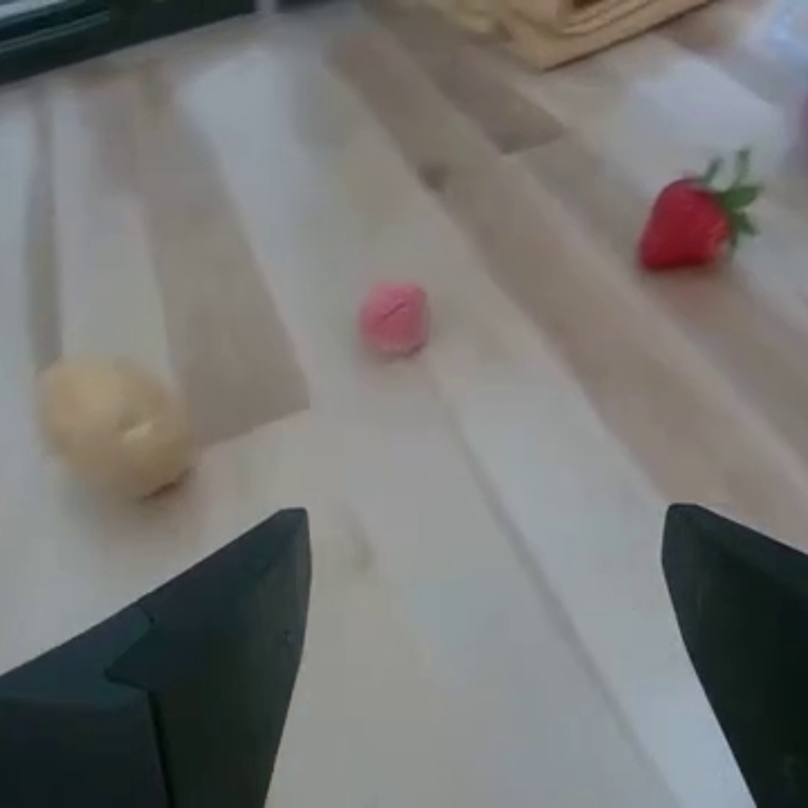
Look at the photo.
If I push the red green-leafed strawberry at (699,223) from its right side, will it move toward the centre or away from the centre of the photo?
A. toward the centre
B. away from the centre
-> A. toward the centre
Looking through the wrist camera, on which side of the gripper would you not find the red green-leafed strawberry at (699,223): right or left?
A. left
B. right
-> A. left
